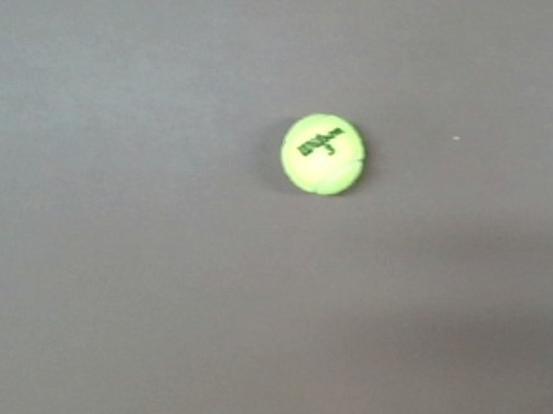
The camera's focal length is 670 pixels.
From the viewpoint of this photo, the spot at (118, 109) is 25.0 in away.
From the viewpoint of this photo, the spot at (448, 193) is 24.0 in away.
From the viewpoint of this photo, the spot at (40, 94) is 25.2 in away.
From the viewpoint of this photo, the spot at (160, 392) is 25.6 in away.
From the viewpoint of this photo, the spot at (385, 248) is 24.4 in away.
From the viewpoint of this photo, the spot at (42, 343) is 25.8 in away.
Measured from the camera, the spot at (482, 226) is 24.0 in away.
